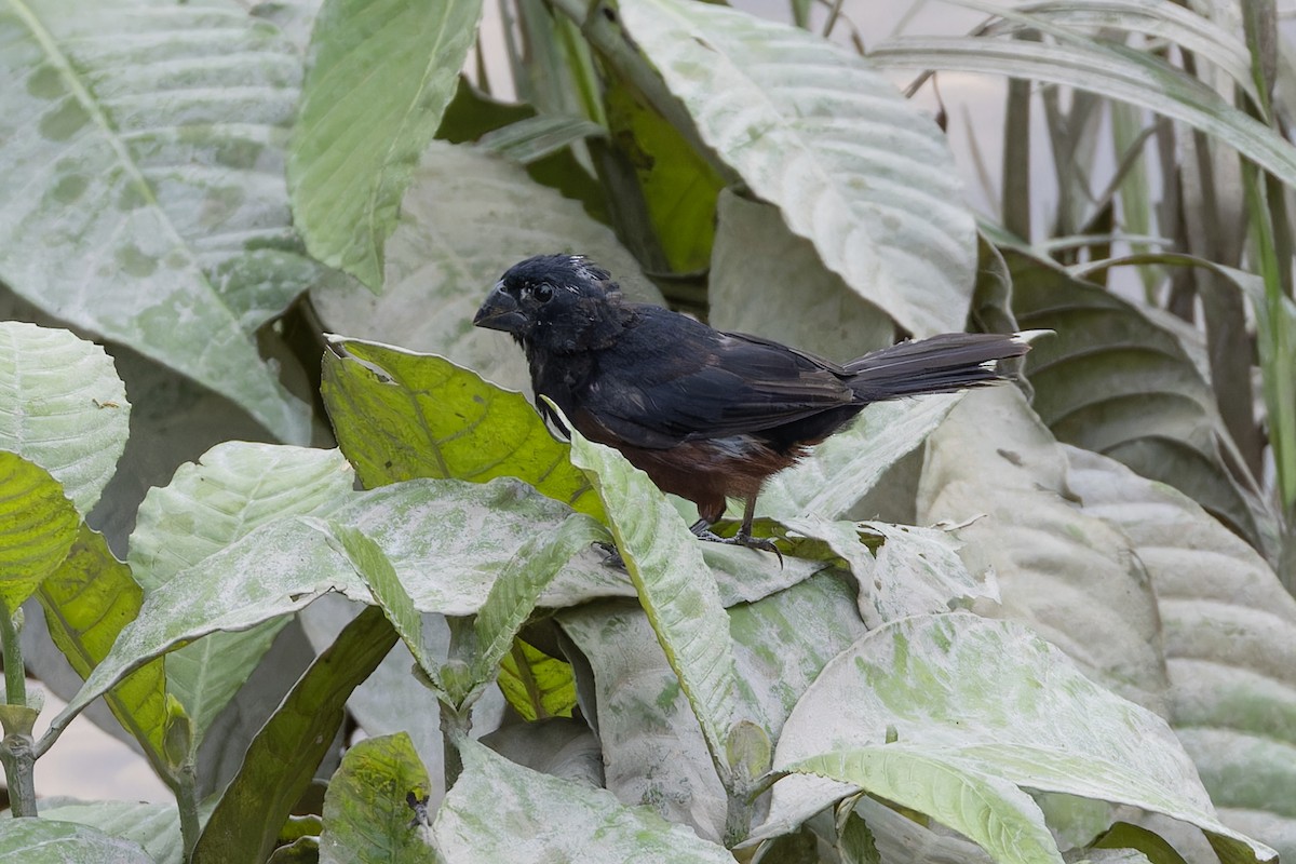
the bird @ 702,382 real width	2 inches
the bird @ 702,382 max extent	5 inches
